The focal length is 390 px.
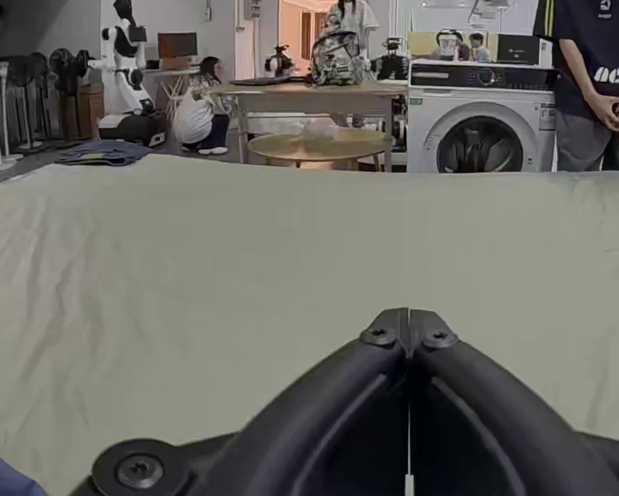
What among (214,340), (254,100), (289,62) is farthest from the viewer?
(289,62)

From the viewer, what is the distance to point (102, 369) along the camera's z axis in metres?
0.408

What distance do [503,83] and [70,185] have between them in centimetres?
143.6

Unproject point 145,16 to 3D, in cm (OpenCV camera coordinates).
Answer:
(-255.4, -303.8, 465.6)

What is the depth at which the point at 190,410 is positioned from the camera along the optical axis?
1.203 ft

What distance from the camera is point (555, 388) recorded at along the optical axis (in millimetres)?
324

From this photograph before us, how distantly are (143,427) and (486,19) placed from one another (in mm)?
8389

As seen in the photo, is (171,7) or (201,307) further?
(171,7)

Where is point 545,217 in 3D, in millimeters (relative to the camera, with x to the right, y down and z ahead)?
(444, -40, 646)

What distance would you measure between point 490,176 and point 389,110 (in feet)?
2.743

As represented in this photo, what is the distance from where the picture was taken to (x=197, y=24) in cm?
560.1

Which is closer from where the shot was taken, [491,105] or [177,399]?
[177,399]

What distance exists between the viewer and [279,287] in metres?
0.545

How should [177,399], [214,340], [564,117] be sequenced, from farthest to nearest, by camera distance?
[564,117] → [214,340] → [177,399]

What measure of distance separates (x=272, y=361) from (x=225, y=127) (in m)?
3.497

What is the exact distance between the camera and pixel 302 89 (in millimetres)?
1543

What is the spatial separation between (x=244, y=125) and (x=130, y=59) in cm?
248.9

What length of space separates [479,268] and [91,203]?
2.639 feet

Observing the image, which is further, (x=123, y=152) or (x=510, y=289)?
(x=123, y=152)

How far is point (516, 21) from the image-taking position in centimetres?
598.7

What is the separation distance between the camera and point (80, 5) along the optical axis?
4046 millimetres

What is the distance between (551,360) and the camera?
0.354m

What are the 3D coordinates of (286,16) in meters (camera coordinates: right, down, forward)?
(-0.588, -4.060, 6.176)
